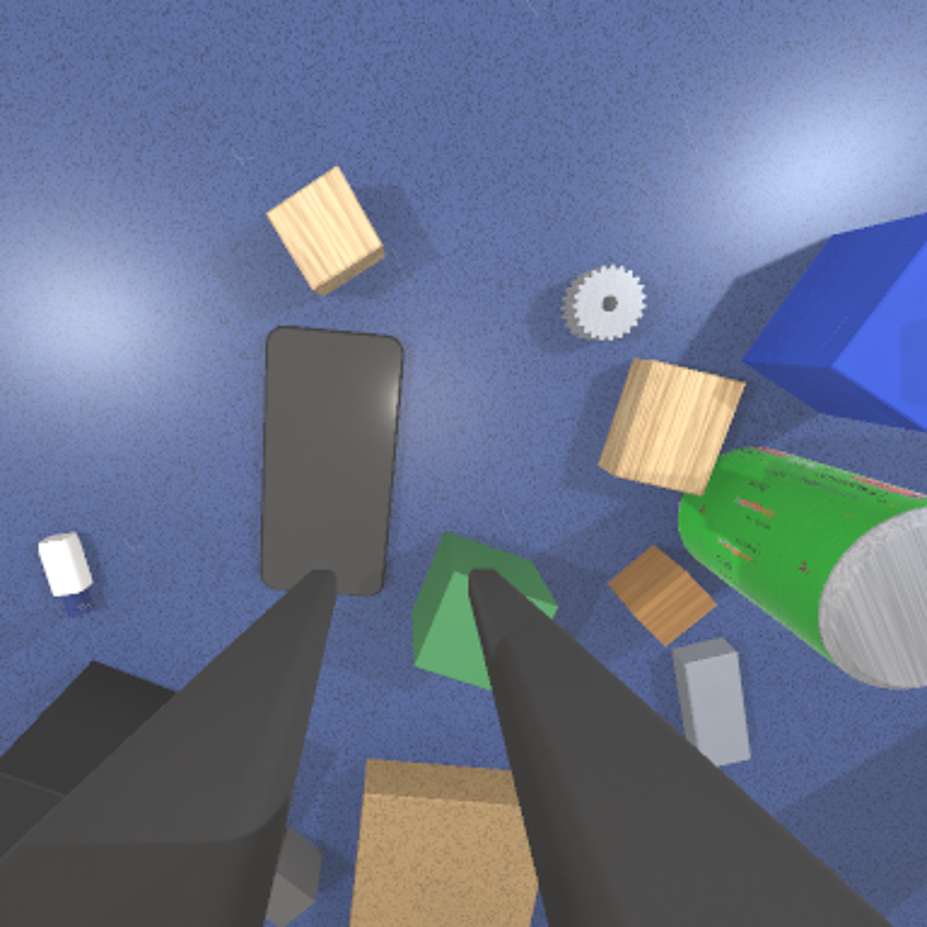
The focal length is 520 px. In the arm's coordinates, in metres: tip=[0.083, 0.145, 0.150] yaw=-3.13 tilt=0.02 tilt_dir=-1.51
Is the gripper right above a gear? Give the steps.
Gear: pixel (616, 302)
Where the gripper would land: (401, 437)
Error right in the picture ≈ 0.104 m
Error up in the picture ≈ 0.069 m
Picture right, in the arm's axes = (cos(yaw), sin(yaw)) = (cos(-3.13), sin(-3.13)) = (-1.000, -0.012)
Picture up, in the arm's axes = (-sin(yaw), cos(yaw)) = (0.012, -1.000)
Move = error right * picture right + error up * picture up = 0.104 * (-1.000, -0.012) + 0.069 * (0.012, -1.000) = (-0.103, -0.070) m
Goal = tip + move = (0.083, 0.145) + (-0.103, -0.070) = (-0.020, 0.075) m
Length of the move = sqrt((-0.103)^2 + (-0.070)^2) = 0.125 m
Lined up (within 0.02 m)? 0.125 >= 0.02, so no
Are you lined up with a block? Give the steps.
Block: pixel (450, 607)
Where the gripper would land: (401, 437)
Error right in the picture ≈ 0.022 m
Error up in the picture ≈ -0.071 m
Picture right, in the arm's axes = (cos(yaw), sin(yaw)) = (cos(-3.13), sin(-3.13)) = (-1.000, -0.012)
Picture up, in the arm's axes = (-sin(yaw), cos(yaw)) = (0.012, -1.000)
Move = error right * picture right + error up * picture up = 0.022 * (-1.000, -0.012) + (-0.071) * (0.012, -1.000) = (-0.023, 0.071) m
Goal = tip + move = (0.083, 0.145) + (-0.023, 0.071) = (0.060, 0.216) m
Length of the move = sqrt((-0.023)^2 + 0.071^2) = 0.075 m
Lined up (within 0.02 m)? 0.075 >= 0.02, so no
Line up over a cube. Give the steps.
Cube: pixel (327, 232)
Where the gripper would land: (401, 437)
Error right in the picture ≈ -0.031 m
Error up in the picture ≈ 0.097 m
Picture right, in the arm's axes = (cos(yaw), sin(yaw)) = (cos(-3.13), sin(-3.13)) = (-1.000, -0.012)
Picture up, in the arm's axes = (-sin(yaw), cos(yaw)) = (0.012, -1.000)
Move = error right * picture right + error up * picture up = -0.031 * (-1.000, -0.012) + 0.097 * (0.012, -1.000) = (0.032, -0.097) m
Goal = tip + move = (0.083, 0.145) + (0.032, -0.097) = (0.115, 0.048) m
Length of the move = sqrt(0.032^2 + (-0.097)^2) = 0.102 m
Lined up before the move (within 0.02 m)? 0.102 >= 0.02, so no
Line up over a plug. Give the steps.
Plug: pixel (68, 573)
Where the gripper would land: (401, 437)
Error right in the picture ≈ -0.183 m
Error up in the picture ≈ -0.070 m
Picture right, in the arm's axes = (cos(yaw), sin(yaw)) = (cos(-3.13), sin(-3.13)) = (-1.000, -0.012)
Picture up, in the arm's axes = (-sin(yaw), cos(yaw)) = (0.012, -1.000)
Move = error right * picture right + error up * picture up = -0.183 * (-1.000, -0.012) + (-0.070) * (0.012, -1.000) = (0.182, 0.072) m
Goal = tip + move = (0.083, 0.145) + (0.182, 0.072) = (0.265, 0.217) m
Length of the move = sqrt(0.182^2 + 0.072^2) = 0.196 m
Lined up before the move (within 0.02 m)? 0.196 >= 0.02, so no
